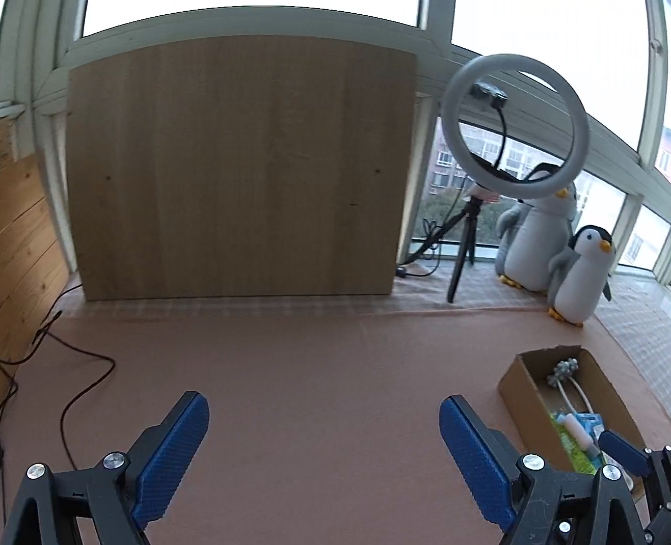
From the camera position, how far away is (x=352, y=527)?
21.8 centimetres

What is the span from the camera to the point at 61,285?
44.4cm

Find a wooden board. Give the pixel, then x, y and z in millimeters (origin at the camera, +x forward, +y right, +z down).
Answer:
[241, 173], at (420, -133, -144)

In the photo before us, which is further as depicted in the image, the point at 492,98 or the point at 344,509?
the point at 492,98

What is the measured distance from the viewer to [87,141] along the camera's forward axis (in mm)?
341

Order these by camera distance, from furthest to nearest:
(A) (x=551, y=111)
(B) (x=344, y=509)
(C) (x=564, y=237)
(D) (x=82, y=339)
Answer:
(C) (x=564, y=237), (A) (x=551, y=111), (D) (x=82, y=339), (B) (x=344, y=509)

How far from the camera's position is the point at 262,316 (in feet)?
1.50

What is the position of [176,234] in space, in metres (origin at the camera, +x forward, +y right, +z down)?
(0.430, -0.239, -0.062)

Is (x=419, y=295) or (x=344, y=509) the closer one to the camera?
(x=344, y=509)

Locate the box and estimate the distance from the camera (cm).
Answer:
(520, 392), 32.6 cm

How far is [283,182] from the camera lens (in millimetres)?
437

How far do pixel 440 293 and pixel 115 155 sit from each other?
1.981ft

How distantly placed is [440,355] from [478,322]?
0.13m

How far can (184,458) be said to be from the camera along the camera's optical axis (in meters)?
0.08

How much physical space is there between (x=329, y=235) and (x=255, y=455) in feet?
1.07

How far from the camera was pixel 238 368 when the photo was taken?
367 mm

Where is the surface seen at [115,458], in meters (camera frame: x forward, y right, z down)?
(0.059, -0.061, 0.050)

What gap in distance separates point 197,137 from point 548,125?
66.5cm

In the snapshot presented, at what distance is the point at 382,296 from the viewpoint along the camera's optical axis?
1.756 ft
